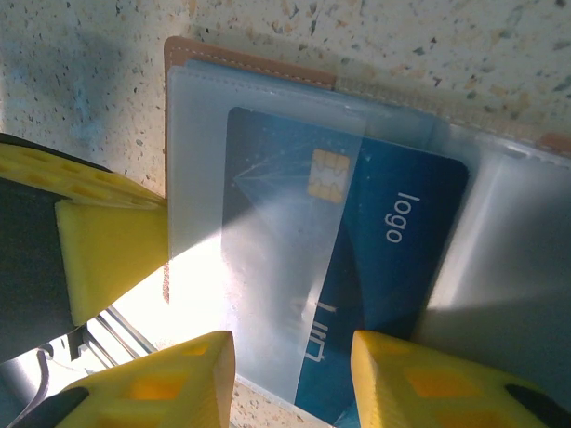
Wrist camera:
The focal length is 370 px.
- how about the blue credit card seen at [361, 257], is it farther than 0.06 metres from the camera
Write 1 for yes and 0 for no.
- 1
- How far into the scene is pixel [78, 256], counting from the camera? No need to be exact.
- about 0.09 metres
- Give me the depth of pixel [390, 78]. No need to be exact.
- about 0.08 metres
